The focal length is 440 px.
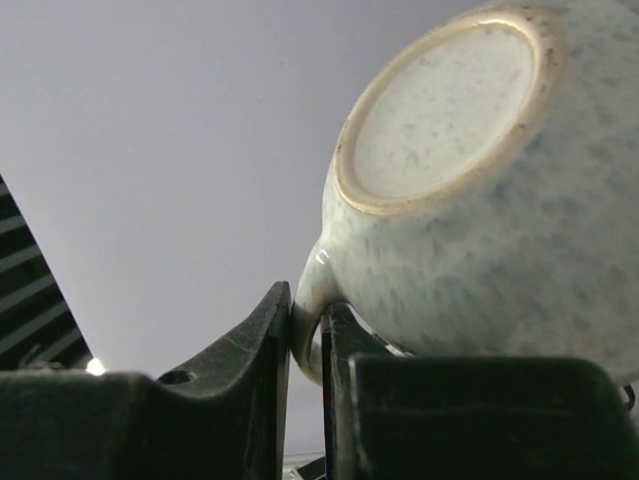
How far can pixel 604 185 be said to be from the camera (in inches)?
3.82

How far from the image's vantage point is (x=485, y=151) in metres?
0.105

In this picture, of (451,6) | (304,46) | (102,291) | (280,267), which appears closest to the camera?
(451,6)

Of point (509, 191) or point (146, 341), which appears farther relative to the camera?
point (146, 341)

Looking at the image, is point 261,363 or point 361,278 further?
point 361,278

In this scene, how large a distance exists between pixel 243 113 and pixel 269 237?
0.532 feet

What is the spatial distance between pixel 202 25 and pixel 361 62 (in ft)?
0.612

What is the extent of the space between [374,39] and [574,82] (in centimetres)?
41.5

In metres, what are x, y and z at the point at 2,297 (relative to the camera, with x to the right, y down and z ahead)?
(-1.320, 0.241, 1.841)

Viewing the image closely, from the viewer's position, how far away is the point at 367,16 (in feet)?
1.542

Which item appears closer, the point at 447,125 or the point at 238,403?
the point at 238,403

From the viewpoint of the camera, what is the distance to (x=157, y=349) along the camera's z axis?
71.6 centimetres

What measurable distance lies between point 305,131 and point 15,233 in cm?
191.2

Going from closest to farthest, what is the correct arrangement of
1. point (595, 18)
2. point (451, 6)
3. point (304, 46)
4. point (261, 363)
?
point (261, 363)
point (595, 18)
point (451, 6)
point (304, 46)

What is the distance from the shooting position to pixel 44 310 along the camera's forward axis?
201.4 centimetres

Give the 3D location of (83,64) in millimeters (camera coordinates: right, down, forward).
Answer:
(-292, -217, 547)

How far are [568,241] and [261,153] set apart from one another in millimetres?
480

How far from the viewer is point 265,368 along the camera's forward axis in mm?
88

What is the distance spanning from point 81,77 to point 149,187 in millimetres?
156

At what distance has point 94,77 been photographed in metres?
0.551

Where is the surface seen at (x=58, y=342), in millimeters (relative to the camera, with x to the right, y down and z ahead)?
(-1223, 481, 2071)

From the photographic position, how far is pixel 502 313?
0.345ft

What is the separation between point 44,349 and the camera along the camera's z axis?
6.557 ft
